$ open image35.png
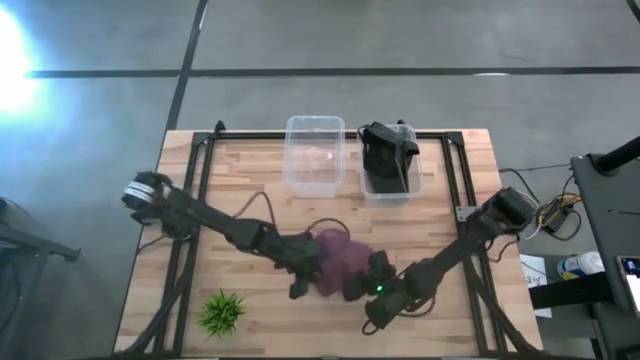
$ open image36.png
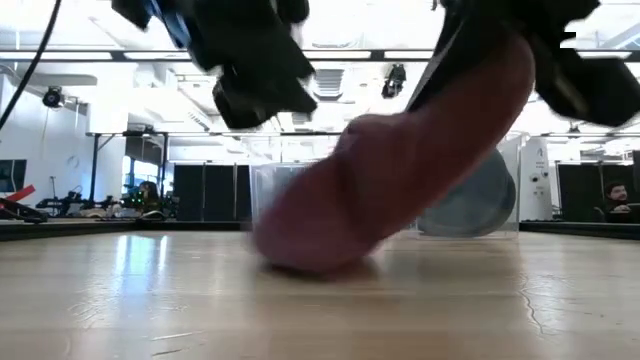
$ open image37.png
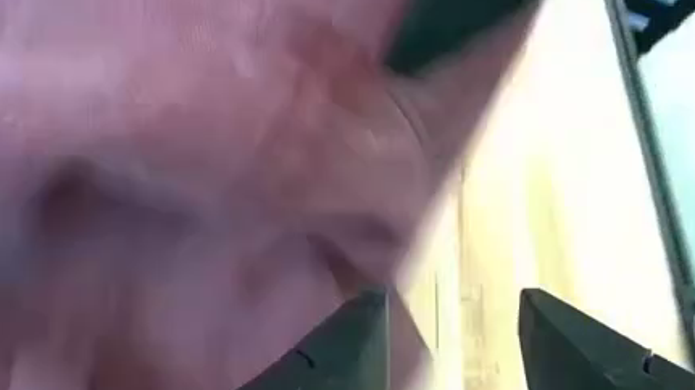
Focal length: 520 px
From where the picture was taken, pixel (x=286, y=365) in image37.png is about 7.1 centimeters away.
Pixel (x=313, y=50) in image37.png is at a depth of 17.2 centimeters.
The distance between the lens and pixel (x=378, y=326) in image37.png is 8.5 centimeters.
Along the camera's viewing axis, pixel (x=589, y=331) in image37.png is 7.9 centimeters out.
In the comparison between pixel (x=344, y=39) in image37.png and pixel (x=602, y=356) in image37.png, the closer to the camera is pixel (x=602, y=356) in image37.png.
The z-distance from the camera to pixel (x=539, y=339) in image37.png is 8.9 centimeters.
